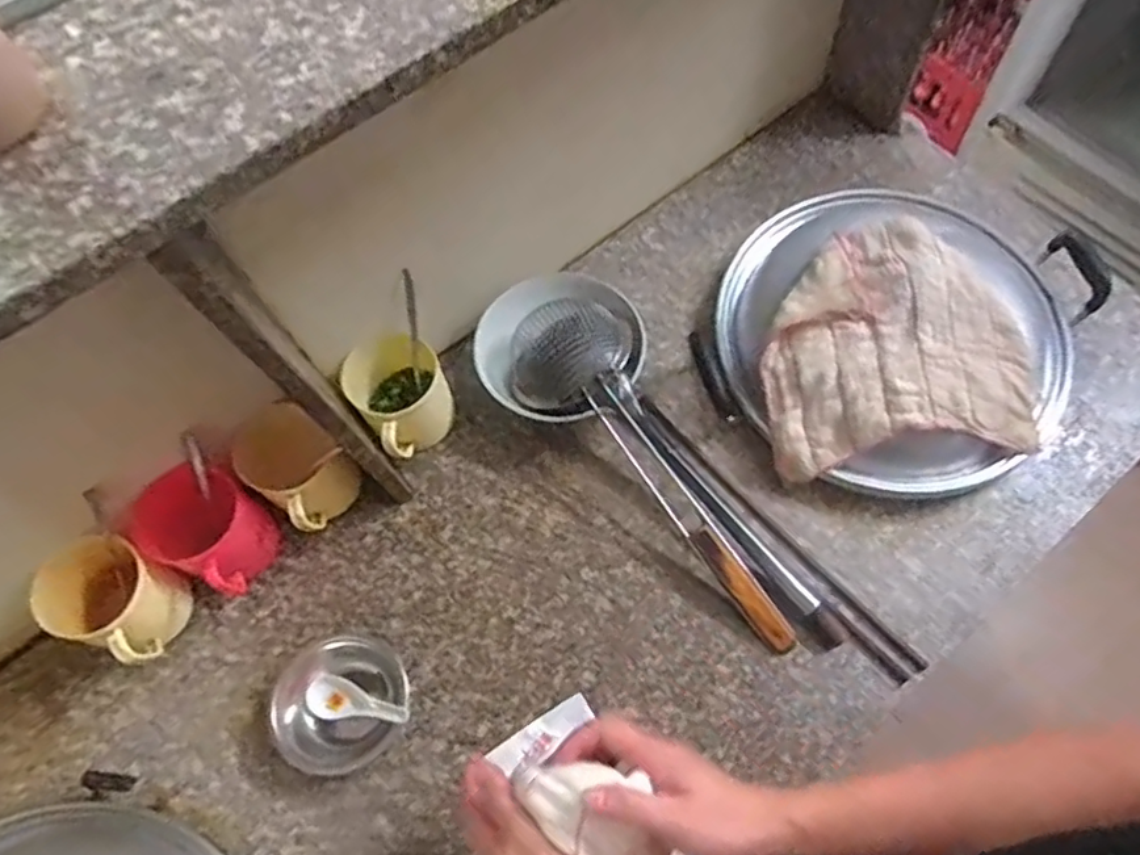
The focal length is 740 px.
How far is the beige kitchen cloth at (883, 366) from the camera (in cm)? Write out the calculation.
Edges: (759, 366), (1032, 366)
Physical size ≈ 28.2 cm
Size in the image = 1032 - 759 = 273 px
Depth = focal length × physical size / size in the image = 740 × 28.2 / 273 = 76.4 cm
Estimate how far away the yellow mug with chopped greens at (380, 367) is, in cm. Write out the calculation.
Edges: (370, 341), (425, 450)
Physical size ≈ 13.3 cm
Size in the image = √((425 - 370)² + (450 - 341)²) = 122 px
Depth = focal length × physical size / size in the image = 740 × 13.3 / 122 = 80.7 cm
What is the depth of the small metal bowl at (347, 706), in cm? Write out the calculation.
Edges: (267, 706), (410, 706)
Physical size ≈ 13.6 cm
Size in the image = 410 - 267 = 143 px
Depth = focal length × physical size / size in the image = 740 × 13.6 / 143 = 70.4 cm
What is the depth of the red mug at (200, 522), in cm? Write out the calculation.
Edges: (145, 487), (248, 591)
Physical size ≈ 14.5 cm
Size in the image = √((248 - 145)² + (591 - 487)²) = 146 px
Depth = focal length × physical size / size in the image = 740 × 14.5 / 146 = 73.5 cm
